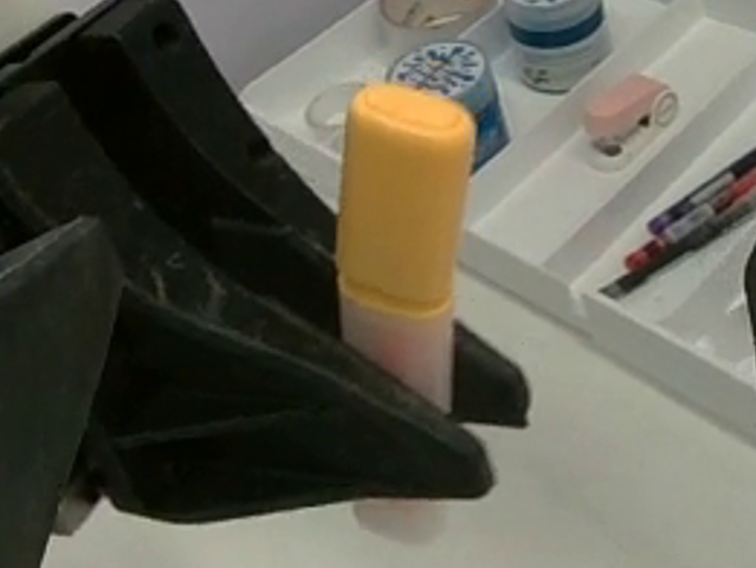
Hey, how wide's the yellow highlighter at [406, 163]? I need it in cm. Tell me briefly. Width-wise, the yellow highlighter at [406, 163] comes in at 2.3 cm.
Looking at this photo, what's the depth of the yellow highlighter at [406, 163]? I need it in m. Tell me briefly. Looking through the camera, the yellow highlighter at [406, 163] is about 0.203 m away.
